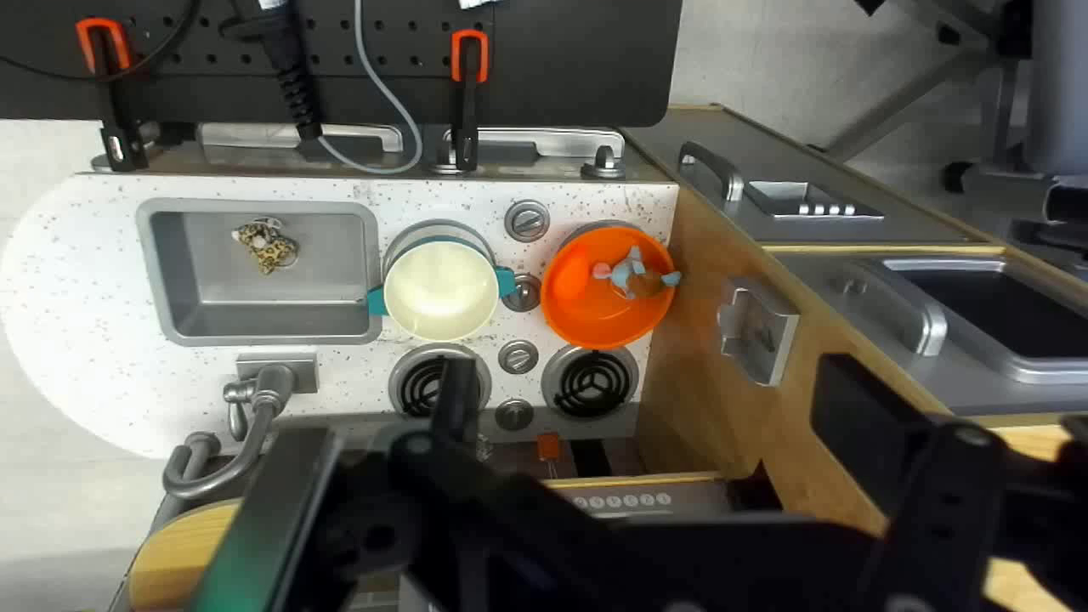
If I drew a straight line from the faucet at column 271, row 399 to the leopard-print toy at column 265, row 245, how long would it be? In centimetres, please. Roughly is fine. -> around 19 centimeters
To pick up the orange bowl, how wide is it across? In centimetres, please. Roughly is fine. -> around 15 centimeters
Give an estimate of the distance between the stove at column 510, row 325 and the orange bowl at column 596, row 323. In centimetres, please. Roughly is fine. -> around 11 centimeters
Depth estimate for the orange bowl, please. In centimetres, please. Roughly is fine. -> around 74 centimeters
